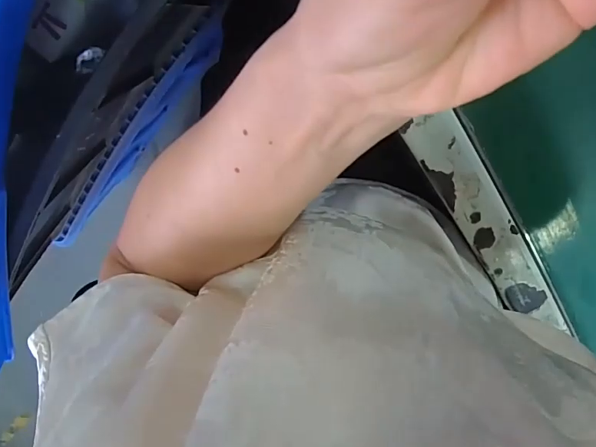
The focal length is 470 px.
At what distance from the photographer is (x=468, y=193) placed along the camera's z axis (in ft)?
1.09

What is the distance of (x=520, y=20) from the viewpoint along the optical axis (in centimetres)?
10.0

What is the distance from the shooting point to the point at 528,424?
0.630 feet

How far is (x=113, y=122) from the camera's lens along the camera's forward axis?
25.05 inches

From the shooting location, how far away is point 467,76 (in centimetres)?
11.6

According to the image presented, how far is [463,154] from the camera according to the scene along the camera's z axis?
1.047ft

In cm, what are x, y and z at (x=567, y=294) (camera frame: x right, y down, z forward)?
(26.1, 7.1, 40.5)

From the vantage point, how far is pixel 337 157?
0.17 metres

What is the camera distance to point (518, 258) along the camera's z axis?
0.36 metres

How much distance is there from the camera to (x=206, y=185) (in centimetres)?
19.7
